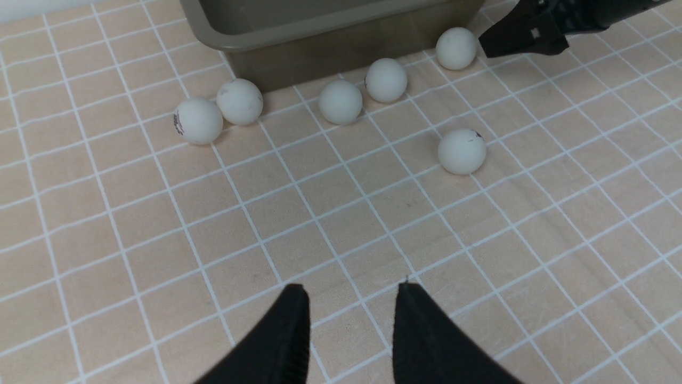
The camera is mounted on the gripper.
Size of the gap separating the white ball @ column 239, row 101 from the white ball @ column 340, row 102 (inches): 1.9
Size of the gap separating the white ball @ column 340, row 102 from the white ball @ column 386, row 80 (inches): 0.7
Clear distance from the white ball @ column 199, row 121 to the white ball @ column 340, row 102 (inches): 3.3
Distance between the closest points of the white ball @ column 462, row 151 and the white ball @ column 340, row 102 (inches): 3.0
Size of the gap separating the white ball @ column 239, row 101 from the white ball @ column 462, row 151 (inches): 6.2
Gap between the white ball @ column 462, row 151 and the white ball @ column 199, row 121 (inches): 7.3
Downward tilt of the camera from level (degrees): 58
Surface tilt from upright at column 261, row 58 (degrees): 16
